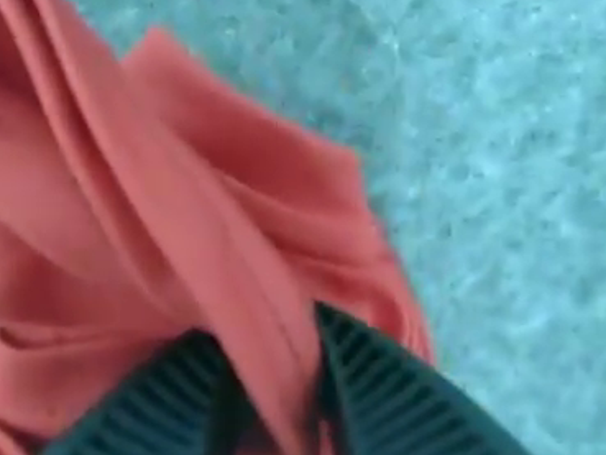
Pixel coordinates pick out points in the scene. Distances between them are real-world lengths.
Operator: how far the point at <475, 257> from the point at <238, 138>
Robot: 6.5 centimeters
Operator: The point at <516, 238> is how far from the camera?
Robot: 17.8 centimeters
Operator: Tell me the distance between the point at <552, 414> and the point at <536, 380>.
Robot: 0.9 centimeters
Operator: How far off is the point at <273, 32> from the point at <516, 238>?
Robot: 7.7 centimeters
